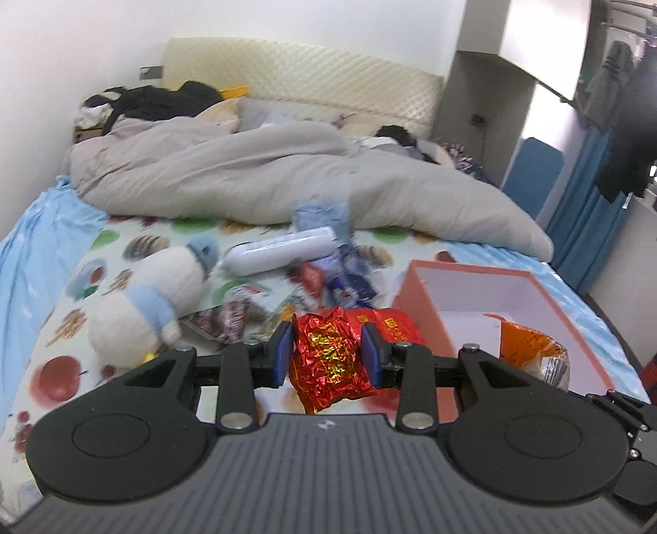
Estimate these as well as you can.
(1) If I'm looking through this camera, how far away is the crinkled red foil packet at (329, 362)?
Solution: About 5.6 in.
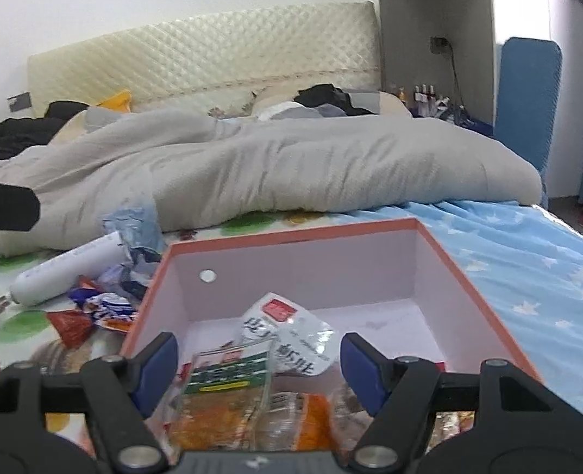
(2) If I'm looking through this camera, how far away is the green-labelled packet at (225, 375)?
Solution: About 13.9 in.
